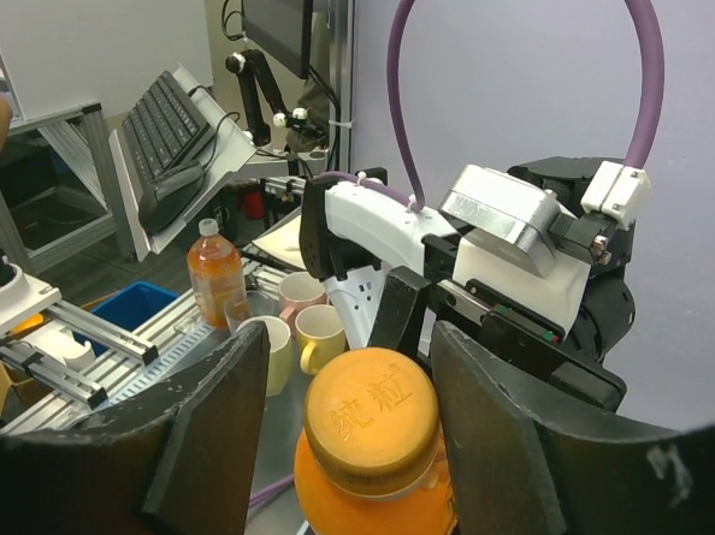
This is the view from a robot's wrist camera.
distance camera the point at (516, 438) 7.0cm
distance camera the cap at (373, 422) 12.8cm
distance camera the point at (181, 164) 60.4cm
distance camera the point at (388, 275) 22.9cm
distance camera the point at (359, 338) 53.4cm
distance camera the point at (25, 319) 83.2cm
